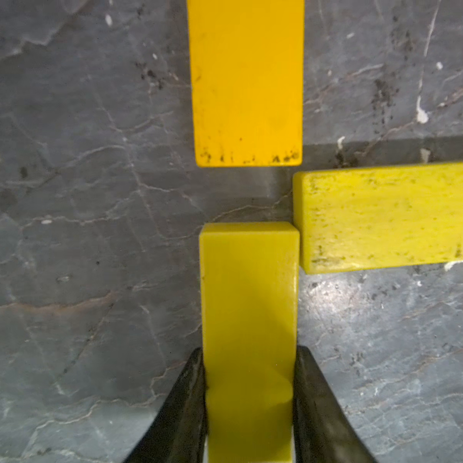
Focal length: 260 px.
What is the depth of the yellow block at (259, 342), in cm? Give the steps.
Real size ≈ 2.8 cm
Endpoints: (203, 342), (296, 342)
Apparent size = 296 - 203 = 93 px
Distance from the camera = focal length · real size / apparent size = 260 · 2.8 / 93 = 7.8 cm
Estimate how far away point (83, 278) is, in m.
0.09
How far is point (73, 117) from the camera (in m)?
0.08
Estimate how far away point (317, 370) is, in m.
0.08
